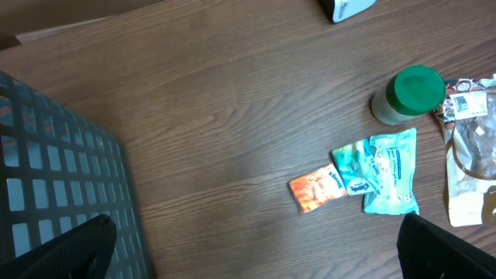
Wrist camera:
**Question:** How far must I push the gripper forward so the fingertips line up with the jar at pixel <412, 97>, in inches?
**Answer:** 9.9 inches

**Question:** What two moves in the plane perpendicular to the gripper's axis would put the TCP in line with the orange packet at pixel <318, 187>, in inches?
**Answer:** right 4.1 inches and down 6.1 inches

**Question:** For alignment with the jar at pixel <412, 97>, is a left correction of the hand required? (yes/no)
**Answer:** no

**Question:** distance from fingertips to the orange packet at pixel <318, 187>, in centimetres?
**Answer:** 30.0 centimetres

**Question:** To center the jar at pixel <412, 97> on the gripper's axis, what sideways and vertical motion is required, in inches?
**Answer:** right 8.6 inches and down 0.9 inches

